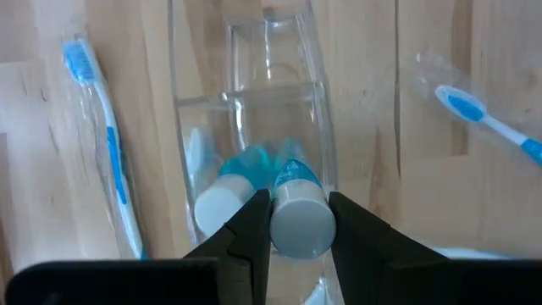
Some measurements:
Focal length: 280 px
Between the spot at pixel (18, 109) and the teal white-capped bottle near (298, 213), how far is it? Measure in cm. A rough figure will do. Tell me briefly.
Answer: Just about 25 cm.
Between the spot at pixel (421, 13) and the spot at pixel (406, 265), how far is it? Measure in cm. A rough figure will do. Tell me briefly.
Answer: Just about 17 cm.
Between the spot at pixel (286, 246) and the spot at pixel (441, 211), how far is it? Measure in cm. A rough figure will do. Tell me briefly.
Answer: Just about 15 cm.
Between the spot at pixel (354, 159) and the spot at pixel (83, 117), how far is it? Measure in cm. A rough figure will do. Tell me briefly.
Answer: Just about 21 cm.
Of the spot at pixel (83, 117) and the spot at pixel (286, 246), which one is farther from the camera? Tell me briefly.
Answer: The spot at pixel (83, 117), it's more distant.
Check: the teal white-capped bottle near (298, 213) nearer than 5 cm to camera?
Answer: no
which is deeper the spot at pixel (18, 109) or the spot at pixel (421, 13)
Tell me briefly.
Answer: The spot at pixel (18, 109) is further away.
